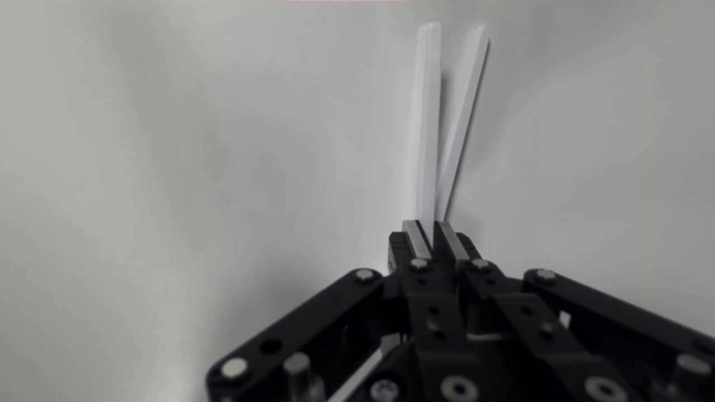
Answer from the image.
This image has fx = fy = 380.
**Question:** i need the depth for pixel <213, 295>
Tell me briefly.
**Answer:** The camera is separated from pixel <213, 295> by 0.197 meters.

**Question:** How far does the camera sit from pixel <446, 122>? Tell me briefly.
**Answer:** The depth of pixel <446, 122> is 0.176 meters.

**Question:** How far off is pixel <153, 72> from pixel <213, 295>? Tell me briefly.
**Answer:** From pixel <213, 295> to pixel <153, 72> it is 0.110 meters.

